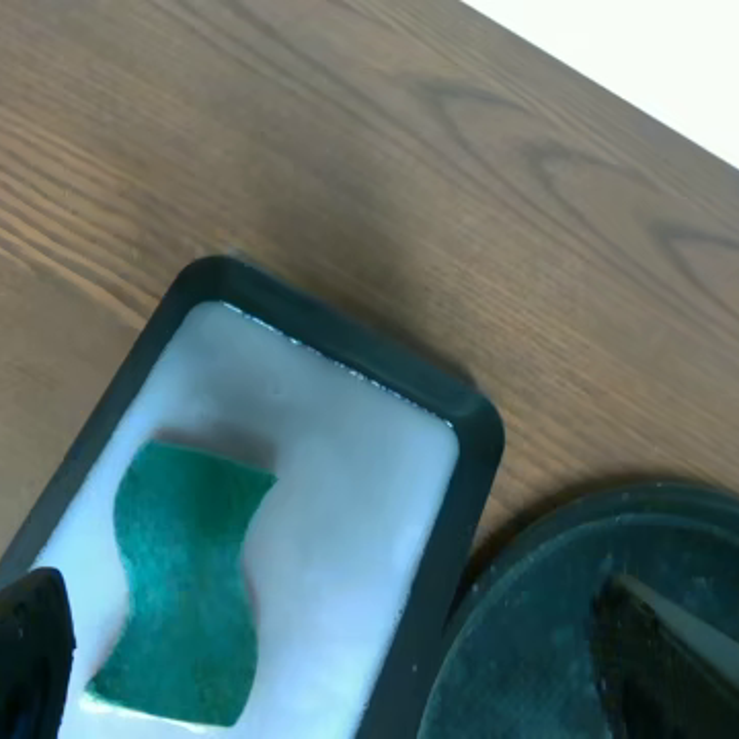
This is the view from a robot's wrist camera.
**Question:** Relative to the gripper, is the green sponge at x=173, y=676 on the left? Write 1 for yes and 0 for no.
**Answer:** 1

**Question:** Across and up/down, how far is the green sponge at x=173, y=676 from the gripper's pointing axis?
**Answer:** left by 6.6 cm; down by 16.8 cm

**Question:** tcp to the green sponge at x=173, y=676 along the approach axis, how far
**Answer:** 12.4 cm

